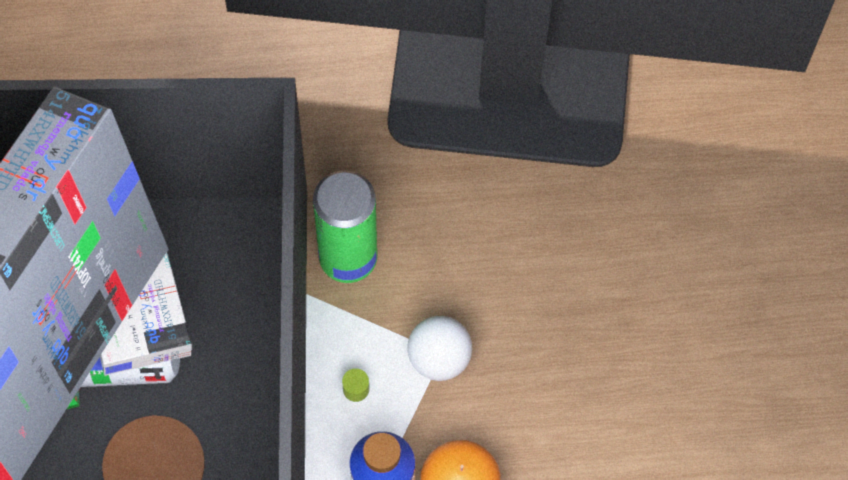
Which of the monitor located at (x=573, y=71) and the bottle located at (x=382, y=458) is at the greater distance from the camera?
The monitor, I'd say.
How far is the ball located at (x=439, y=348) from me, looking through this camera?
It's about 1.63 meters away.
From the ball located at (x=439, y=348), how far is the bottle located at (x=382, y=458)?
The distance is about 0.14 meters.
How far from the camera would you say the can located at (x=346, y=226) is?
Roughly 1.59 meters from the viewpoint.
Find the distance between the spot at pixel (x=213, y=224) and the camera.
1.73 meters or so.
From this vantage point, how far off is the spot at pixel (x=486, y=165)?
About 1.76 meters.
how far is the monitor located at (x=573, y=71) from the can located at (x=346, y=226) in real life
Looks like 0.32 meters.
